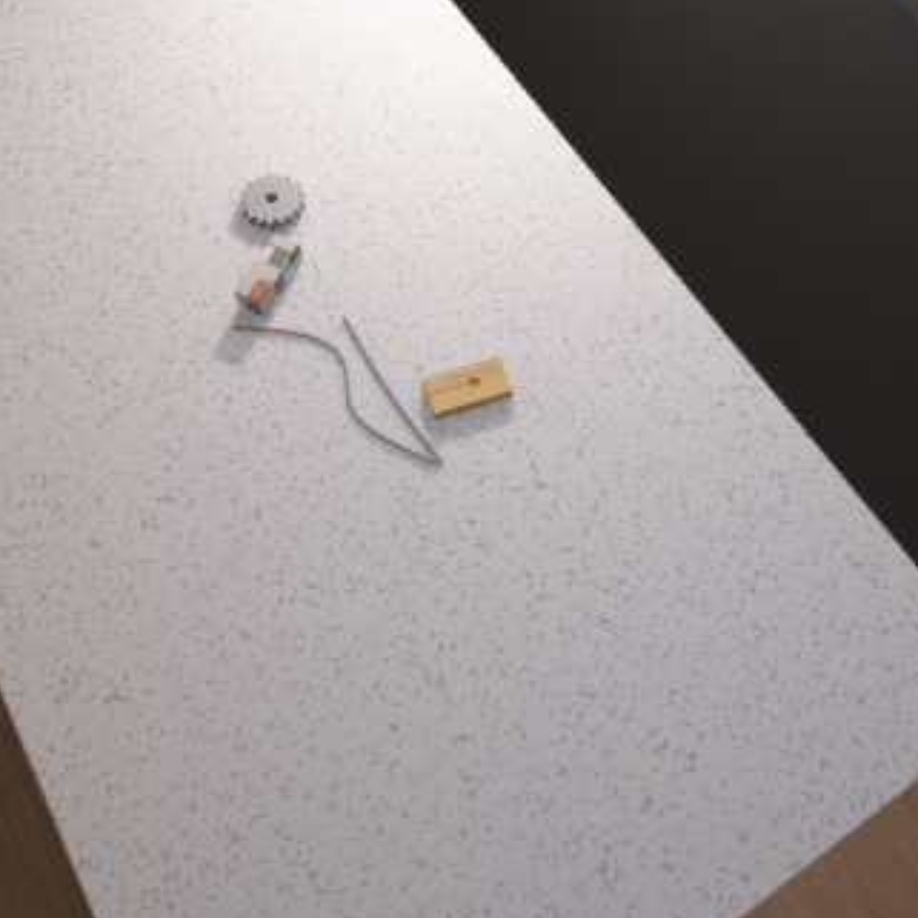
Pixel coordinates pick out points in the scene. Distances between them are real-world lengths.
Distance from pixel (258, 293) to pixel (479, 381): 20 centimetres
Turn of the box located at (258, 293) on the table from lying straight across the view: 65 degrees
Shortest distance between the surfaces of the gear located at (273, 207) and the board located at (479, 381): 20 centimetres
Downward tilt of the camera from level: 67 degrees
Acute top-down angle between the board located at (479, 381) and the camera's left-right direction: 19 degrees
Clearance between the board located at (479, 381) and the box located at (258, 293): 15 centimetres
